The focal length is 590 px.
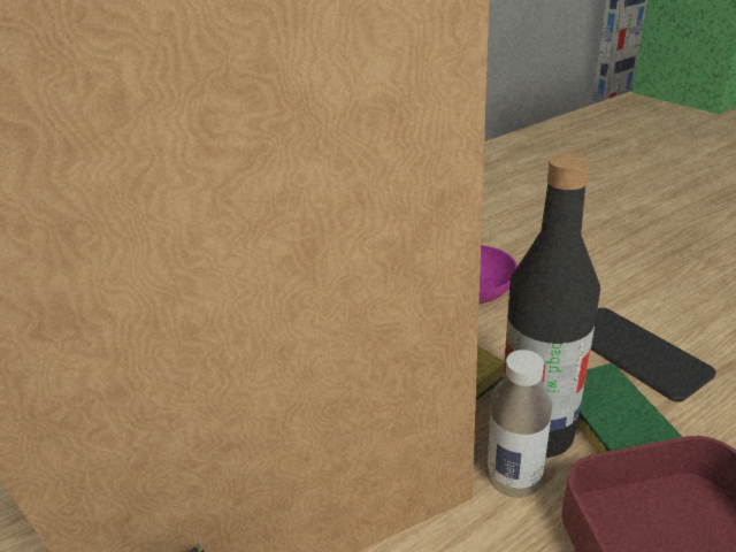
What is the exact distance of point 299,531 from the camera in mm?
470

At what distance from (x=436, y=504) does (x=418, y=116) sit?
1.188ft

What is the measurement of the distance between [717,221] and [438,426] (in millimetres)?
701

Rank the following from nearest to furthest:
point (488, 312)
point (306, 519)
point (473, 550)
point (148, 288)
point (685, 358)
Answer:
point (148, 288)
point (306, 519)
point (473, 550)
point (685, 358)
point (488, 312)

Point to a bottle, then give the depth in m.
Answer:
(558, 298), 0.479 m

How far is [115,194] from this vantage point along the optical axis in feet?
0.925

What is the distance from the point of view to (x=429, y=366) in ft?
1.429

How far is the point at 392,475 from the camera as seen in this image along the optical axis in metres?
0.484

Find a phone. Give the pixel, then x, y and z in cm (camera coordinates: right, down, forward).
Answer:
(649, 357), at (32.6, 9.4, 67.8)

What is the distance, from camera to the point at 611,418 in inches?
23.16

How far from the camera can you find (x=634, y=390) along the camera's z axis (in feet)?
2.021

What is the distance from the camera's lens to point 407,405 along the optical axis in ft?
1.468

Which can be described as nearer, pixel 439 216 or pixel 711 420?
pixel 439 216

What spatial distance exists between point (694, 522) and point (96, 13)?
58.1 cm

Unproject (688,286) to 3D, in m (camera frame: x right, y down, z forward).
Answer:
(0.434, 0.015, 0.794)

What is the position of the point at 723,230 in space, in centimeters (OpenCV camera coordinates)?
(54.9, -7.0, 90.3)

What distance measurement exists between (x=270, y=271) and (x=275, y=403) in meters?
0.102

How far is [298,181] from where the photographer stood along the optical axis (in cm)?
31.8

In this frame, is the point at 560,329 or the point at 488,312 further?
the point at 488,312

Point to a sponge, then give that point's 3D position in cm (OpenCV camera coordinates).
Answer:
[619, 413], at (25.4, 13.9, 59.2)
